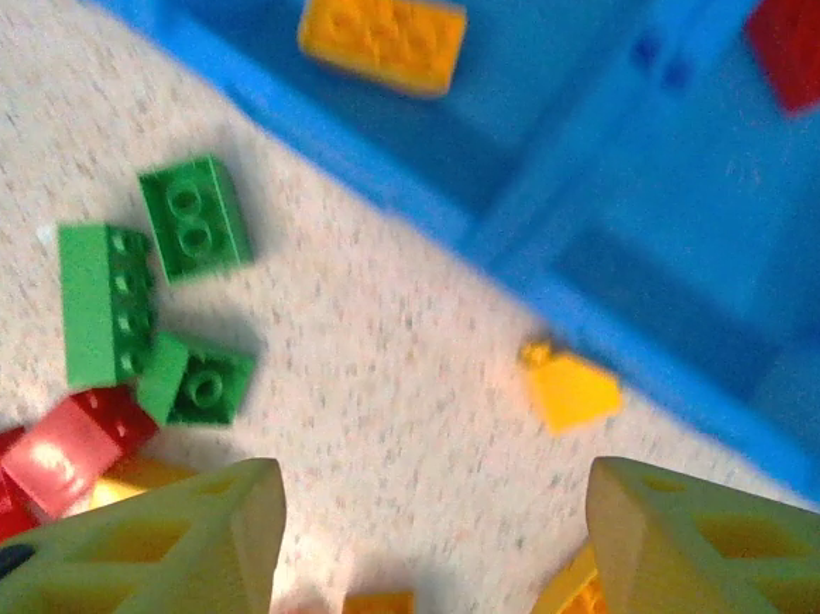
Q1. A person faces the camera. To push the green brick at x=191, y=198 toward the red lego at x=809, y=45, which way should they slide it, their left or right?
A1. left

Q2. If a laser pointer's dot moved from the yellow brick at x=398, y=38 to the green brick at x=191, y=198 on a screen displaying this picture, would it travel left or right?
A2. left

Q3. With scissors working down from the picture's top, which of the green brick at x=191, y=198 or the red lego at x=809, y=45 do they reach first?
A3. the red lego

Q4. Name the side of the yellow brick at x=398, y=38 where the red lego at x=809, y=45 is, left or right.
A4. right

